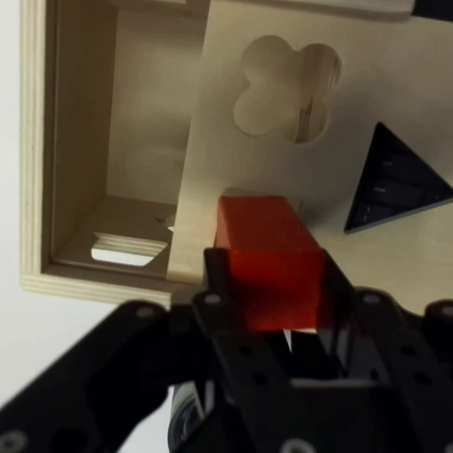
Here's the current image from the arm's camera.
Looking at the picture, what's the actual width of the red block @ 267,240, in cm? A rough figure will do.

3cm

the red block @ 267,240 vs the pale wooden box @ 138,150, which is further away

The pale wooden box

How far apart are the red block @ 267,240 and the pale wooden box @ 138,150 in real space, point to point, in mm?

183mm

